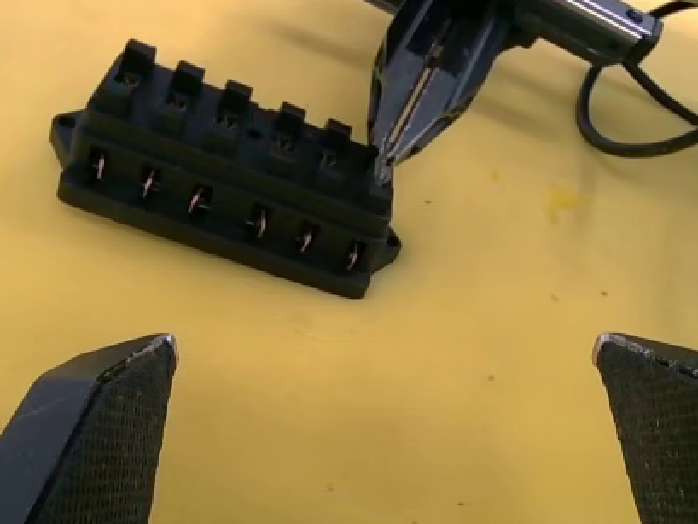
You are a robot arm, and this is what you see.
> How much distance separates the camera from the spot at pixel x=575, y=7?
It's roughly 22.0 cm from the lens.
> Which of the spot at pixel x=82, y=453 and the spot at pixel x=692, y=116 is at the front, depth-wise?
Pretty sure it's the spot at pixel x=82, y=453.
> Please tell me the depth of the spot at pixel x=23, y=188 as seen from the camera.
That's 20.8 cm.
